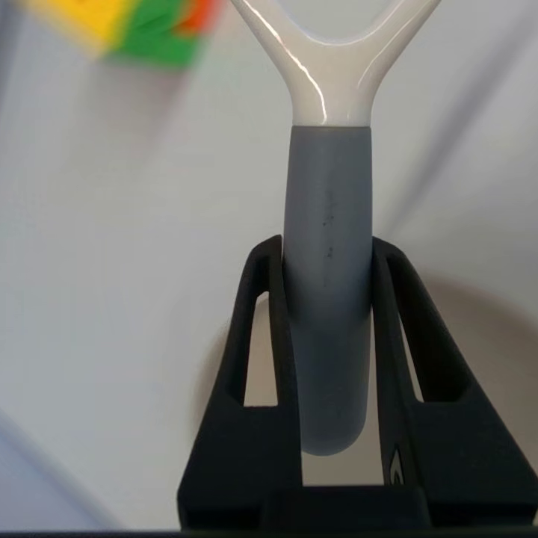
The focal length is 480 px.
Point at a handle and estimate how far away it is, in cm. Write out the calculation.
Position in the image: (326, 299)
Opposite edges: (335, 40), (335, 453)
Span in pixels = 453 - 40 = 413 px
Actual span ~ 9.6 cm
Depth = focal length * actual span / span in pixels = 480 * 9.6 / 413 = 11.2 cm
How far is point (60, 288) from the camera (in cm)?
32.7
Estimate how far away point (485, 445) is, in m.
0.07
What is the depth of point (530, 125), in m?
0.20
